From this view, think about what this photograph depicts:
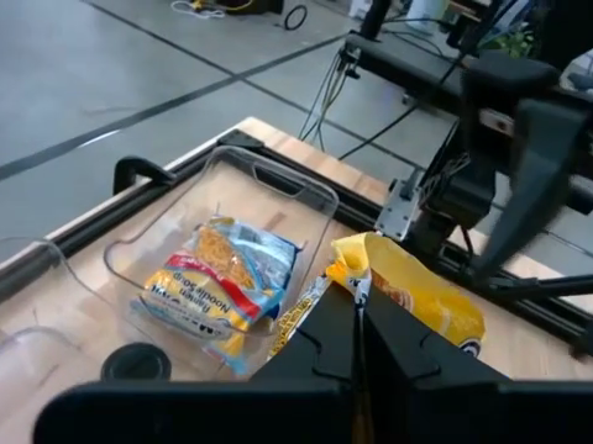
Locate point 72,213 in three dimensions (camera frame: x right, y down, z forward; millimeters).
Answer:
(-906, -32, 1653)

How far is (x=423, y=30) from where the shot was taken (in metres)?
1.168

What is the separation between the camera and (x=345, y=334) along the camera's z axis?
0.072 metres

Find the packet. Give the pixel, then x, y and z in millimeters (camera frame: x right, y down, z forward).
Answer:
(416, 296), at (38, 23, 123)

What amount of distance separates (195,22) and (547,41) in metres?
3.888

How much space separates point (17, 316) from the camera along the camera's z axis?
0.386m

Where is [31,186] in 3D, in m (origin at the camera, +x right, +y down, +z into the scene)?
(-1.102, -0.146, 1.706)

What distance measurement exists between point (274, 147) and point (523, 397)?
0.728m

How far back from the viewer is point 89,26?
306.6 cm

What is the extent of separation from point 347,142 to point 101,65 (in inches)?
66.44

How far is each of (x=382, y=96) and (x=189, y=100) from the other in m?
1.747

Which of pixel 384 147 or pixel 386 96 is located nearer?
pixel 384 147

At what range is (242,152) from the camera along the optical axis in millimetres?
675

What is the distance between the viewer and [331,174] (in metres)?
0.730

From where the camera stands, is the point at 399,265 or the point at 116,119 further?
the point at 116,119

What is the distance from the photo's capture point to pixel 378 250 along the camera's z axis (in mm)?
117

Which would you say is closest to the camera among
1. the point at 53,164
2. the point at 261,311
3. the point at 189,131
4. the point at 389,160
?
the point at 261,311

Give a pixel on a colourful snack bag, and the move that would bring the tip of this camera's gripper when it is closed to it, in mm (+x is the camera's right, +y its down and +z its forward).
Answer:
(216,286), offset (-93, 44, 290)

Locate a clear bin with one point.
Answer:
[268, 185]

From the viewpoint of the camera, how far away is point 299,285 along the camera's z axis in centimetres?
51.7
